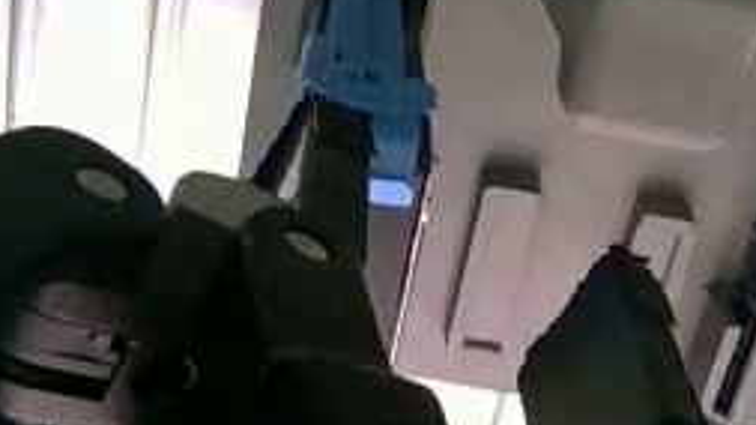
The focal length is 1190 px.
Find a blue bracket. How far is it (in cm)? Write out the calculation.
Location: (360, 61)
Edges: (301, 73), (434, 93)
Span in pixels = √((434 - 301)² + (93 - 73)²) = 134 px
Real span ≈ 2.5 cm
Depth = focal length × real span / span in pixels = 1190 × 2.5 / 134 = 22.2 cm
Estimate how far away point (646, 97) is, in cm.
19.7
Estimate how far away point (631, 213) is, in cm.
35.5
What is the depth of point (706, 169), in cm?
35.1
